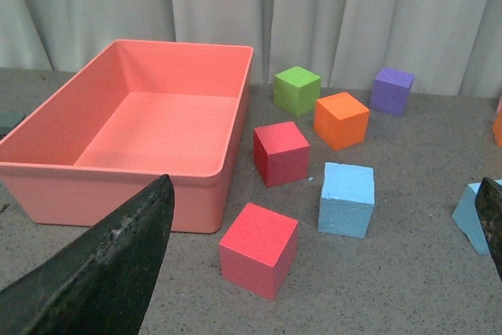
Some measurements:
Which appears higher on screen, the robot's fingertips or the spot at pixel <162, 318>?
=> the robot's fingertips
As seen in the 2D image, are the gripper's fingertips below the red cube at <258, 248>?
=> no
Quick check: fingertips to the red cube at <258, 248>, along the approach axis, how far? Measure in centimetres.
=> about 16.2 cm
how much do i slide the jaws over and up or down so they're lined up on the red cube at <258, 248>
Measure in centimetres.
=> 3.8 cm left, then 20.7 cm down
